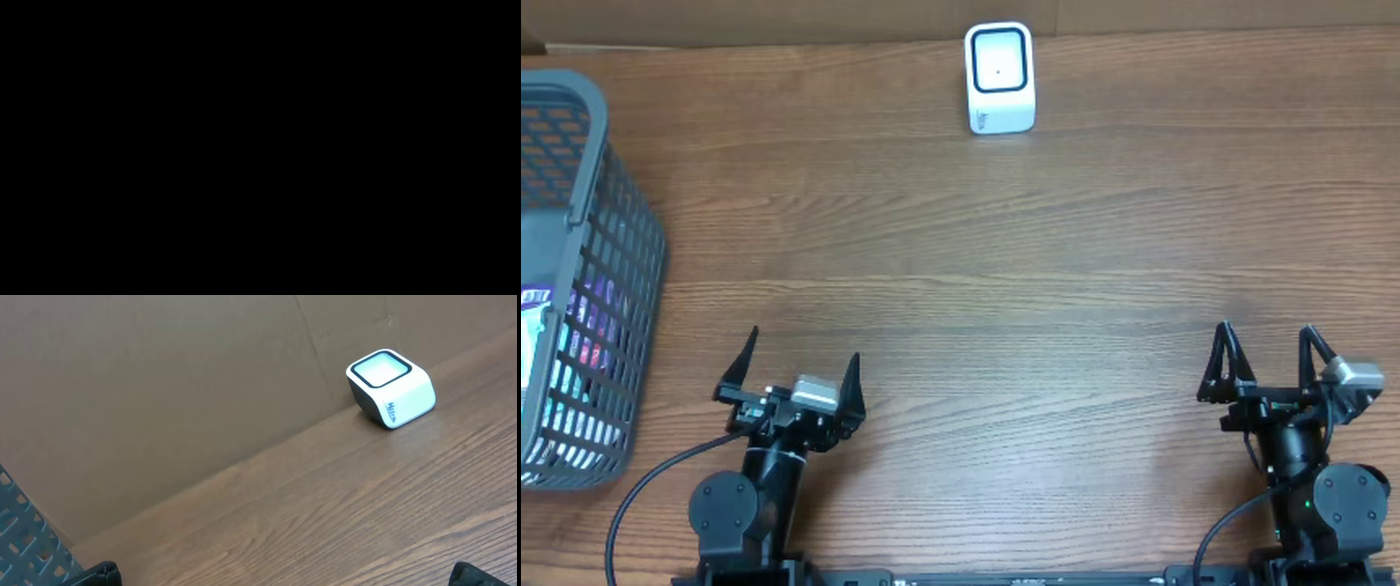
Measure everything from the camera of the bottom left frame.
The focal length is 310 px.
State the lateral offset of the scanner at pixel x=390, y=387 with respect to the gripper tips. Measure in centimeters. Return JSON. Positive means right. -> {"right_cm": 16.6}
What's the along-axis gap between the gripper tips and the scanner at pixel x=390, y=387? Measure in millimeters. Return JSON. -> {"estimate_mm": 399}
